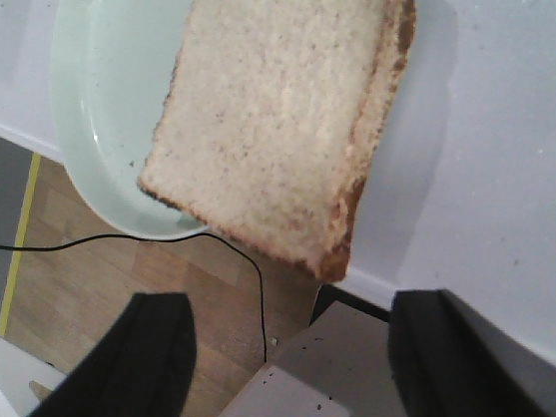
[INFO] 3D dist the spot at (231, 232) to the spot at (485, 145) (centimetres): 10
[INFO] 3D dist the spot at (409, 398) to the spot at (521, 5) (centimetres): 15
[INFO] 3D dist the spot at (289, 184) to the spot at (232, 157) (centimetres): 3
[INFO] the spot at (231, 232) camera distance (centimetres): 19
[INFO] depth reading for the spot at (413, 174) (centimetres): 19
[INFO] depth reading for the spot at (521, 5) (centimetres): 17
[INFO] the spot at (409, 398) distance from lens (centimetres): 10
